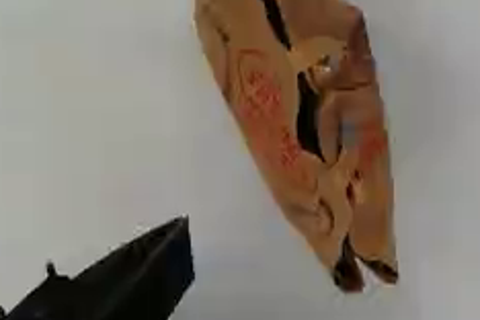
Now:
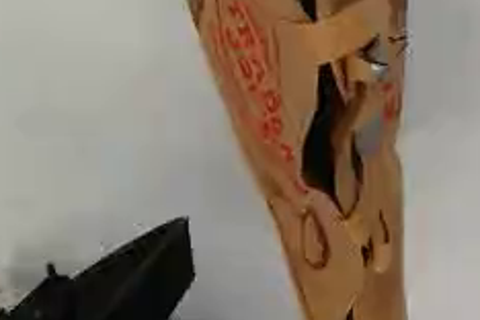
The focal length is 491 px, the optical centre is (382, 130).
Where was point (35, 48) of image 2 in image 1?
[121, 144]
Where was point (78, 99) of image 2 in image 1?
[153, 178]
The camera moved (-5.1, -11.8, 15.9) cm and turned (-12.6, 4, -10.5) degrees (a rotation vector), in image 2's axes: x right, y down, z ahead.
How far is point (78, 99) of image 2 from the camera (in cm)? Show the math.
In image 1: (153, 178)
Lens distortion: small
With the camera's turn undone = (153, 178) rotated by (12.6, -4, 10.5) degrees = (112, 22)
Shift in y = 22 − 99 = -77 px
Pixels from centre = 22 − 130 = -108 px
Depth = (focal length × move down − pixels from centre × move ahead) / shift = (491 × (-11.8) − (-108) × 15.9) / (-77) = (-5793.8 − (-1717.2)) / (-77) = -4076.6 / (-77) = 52.9 cm
